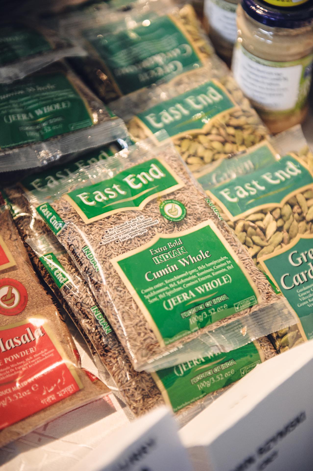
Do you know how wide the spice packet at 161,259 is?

8.9 centimetres

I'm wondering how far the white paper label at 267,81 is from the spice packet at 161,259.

16.0 centimetres

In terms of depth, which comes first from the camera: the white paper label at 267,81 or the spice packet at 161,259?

The spice packet

